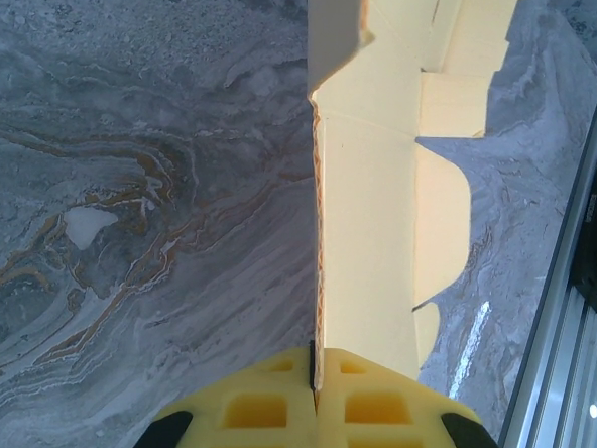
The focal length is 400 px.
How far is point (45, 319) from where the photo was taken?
16.7cm

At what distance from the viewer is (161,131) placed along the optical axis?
20.9 cm

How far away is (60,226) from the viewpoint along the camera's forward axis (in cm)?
17.7

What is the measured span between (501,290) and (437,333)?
0.084 m

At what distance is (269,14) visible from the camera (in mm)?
262

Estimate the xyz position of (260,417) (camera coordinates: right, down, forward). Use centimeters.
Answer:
(-0.7, 3.5, 7.2)

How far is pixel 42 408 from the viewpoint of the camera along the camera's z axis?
160 millimetres

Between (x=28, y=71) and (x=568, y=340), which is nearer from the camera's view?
(x=28, y=71)

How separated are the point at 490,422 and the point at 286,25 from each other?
31.0 centimetres

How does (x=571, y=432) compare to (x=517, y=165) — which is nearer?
(x=571, y=432)

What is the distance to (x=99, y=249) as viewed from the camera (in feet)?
0.598

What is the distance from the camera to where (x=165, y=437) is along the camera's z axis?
0.187ft

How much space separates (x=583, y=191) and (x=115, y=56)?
0.457 metres

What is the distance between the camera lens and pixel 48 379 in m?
0.163

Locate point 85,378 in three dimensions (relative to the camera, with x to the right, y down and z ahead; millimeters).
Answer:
(-90, 65, 168)

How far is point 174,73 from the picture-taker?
0.721 feet

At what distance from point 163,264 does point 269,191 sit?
2.87 inches

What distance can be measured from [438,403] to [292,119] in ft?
0.696

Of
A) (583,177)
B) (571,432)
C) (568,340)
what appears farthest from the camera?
(583,177)

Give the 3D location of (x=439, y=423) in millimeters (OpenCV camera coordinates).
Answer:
(21, 30, 58)

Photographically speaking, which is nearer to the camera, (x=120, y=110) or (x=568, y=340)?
(x=120, y=110)

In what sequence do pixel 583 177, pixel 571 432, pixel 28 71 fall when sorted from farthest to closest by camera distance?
pixel 583 177, pixel 571 432, pixel 28 71

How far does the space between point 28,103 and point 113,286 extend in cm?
9.2
